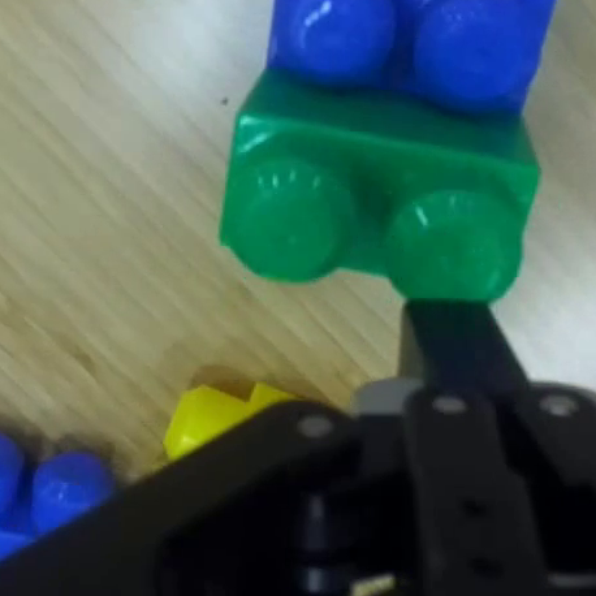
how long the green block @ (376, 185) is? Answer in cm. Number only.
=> 6.0
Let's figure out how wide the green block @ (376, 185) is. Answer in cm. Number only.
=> 3.9
